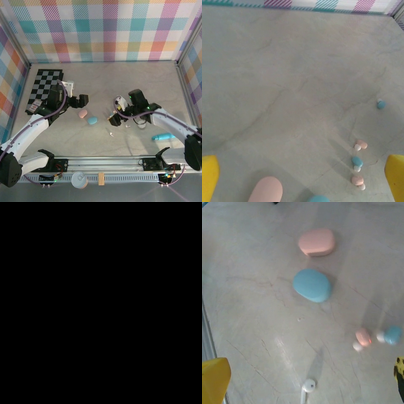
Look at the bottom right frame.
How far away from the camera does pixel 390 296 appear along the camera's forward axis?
0.689 ft

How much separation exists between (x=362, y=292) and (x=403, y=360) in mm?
154

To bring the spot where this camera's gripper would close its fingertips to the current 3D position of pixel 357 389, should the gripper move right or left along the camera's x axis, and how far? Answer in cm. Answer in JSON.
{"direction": "right", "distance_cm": 5.9}

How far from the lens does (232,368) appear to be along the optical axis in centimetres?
27.3

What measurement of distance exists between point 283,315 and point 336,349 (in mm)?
99

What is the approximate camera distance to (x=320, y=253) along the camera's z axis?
10.41 inches

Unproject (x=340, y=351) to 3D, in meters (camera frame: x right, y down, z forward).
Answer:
(0.048, 0.064, 0.212)

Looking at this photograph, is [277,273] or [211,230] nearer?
[277,273]

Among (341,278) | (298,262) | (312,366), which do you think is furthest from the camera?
(298,262)

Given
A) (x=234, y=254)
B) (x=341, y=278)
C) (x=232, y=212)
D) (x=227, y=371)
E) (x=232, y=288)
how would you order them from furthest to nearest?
(x=232, y=212) > (x=234, y=254) > (x=232, y=288) > (x=341, y=278) > (x=227, y=371)

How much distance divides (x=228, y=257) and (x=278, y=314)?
8.27 inches

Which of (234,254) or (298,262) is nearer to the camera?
(298,262)

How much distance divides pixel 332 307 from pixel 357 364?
0.271 feet

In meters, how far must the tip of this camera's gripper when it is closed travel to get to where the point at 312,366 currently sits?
0.14

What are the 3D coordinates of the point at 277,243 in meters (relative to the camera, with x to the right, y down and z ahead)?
(-0.051, -0.120, 0.332)

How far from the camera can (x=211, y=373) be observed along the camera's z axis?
0.08 m

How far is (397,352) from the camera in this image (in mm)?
186

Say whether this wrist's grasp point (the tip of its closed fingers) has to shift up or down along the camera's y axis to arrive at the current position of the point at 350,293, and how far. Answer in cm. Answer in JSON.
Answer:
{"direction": "up", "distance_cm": 5.0}

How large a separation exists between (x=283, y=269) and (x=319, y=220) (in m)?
0.11

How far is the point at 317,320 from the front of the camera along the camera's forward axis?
240 millimetres

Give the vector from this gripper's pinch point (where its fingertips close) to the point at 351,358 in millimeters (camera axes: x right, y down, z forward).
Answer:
(56, 34, 112)

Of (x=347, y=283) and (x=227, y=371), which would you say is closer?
(x=227, y=371)

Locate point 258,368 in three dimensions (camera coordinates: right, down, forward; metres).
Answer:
(-0.067, 0.099, 0.253)

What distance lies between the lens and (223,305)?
33.4 cm

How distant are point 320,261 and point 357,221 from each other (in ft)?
0.30

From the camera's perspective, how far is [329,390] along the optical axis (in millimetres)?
202

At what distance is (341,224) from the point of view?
28.1 centimetres
